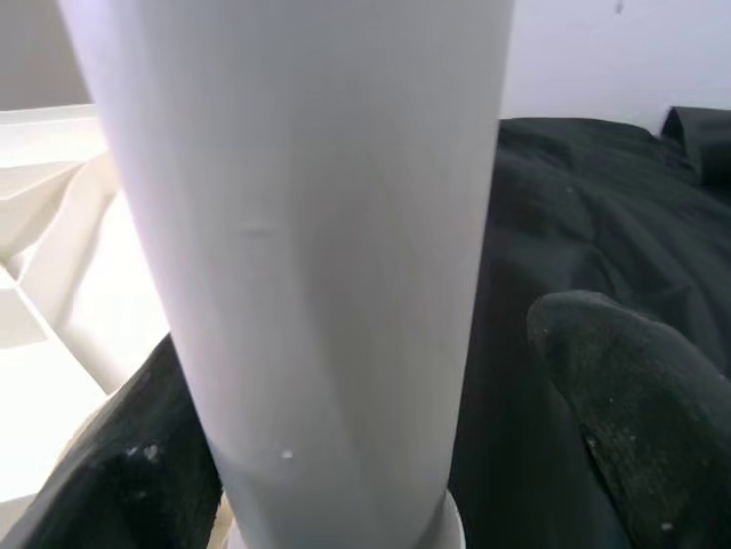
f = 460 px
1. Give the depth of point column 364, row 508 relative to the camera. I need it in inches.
2.5 inches
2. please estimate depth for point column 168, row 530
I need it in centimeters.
6.0 centimeters
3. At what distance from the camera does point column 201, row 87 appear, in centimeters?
4.2 centimeters
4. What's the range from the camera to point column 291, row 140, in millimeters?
44 millimeters
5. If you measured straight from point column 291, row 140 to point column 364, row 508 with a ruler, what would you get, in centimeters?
5.0 centimeters
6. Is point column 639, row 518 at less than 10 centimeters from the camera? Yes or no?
yes
